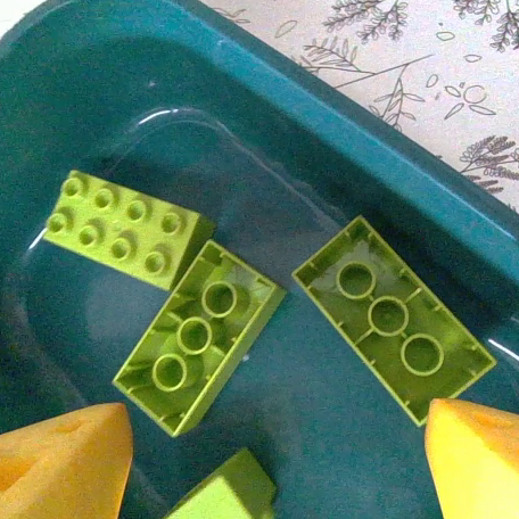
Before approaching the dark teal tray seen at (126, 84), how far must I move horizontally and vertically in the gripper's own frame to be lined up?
5.9 cm to the left, 5.9 cm up.
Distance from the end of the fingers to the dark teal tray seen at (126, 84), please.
~14.5 cm.
